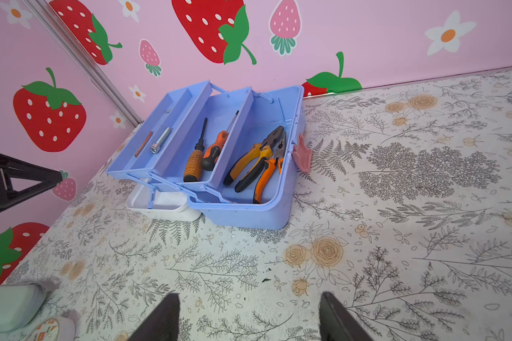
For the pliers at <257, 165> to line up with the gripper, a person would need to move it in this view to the left.
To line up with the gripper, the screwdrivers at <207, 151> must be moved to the right in this image.
